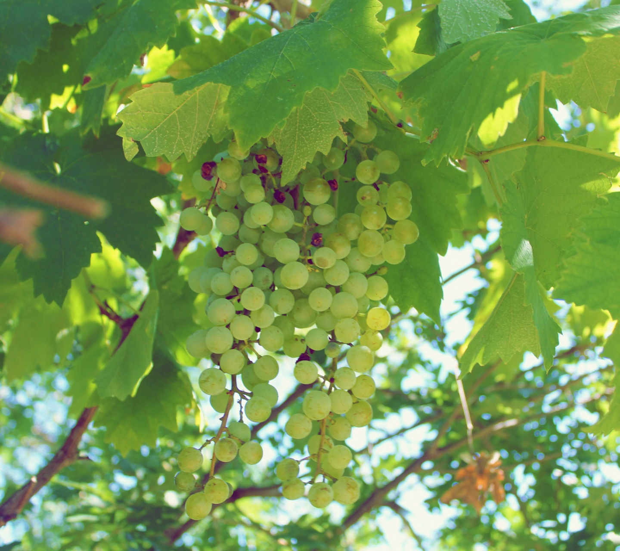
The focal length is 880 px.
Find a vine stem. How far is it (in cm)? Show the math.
Location: (376, 97)
Edge pixels: (354, 69), (397, 123)
Span in the image = sqrt((397 - 354)^2 + (123 - 69)^2) = 69 px
Real span ≈ 4.4 cm
Distance from the camera = focal length * real span / span in the image = 880 * 4.4 / 69 = 56.1 cm
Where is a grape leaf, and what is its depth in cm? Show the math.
Location: (525, 267)
Edge pixels: (505, 186), (552, 364)
Span in the image = sqrt((552 - 505)^2 + (364 - 186)^2) = 184 px
Real span ≈ 11.1 cm
Distance from the camera = focal length * real span / span in the image = 880 * 11.1 / 184 = 53.1 cm
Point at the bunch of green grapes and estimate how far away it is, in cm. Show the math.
Location: (294, 305)
Edge pixels: (285, 497), (319, 156)
Span in the image = sqrt((319 - 285)^2 + (497 - 156)^2) = 343 px
Real span ≈ 21.0 cm
Distance from the camera = focal length * real span / span in the image = 880 * 21.0 / 343 = 53.9 cm
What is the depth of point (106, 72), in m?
0.61
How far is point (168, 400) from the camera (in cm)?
72.5
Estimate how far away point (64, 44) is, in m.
0.71
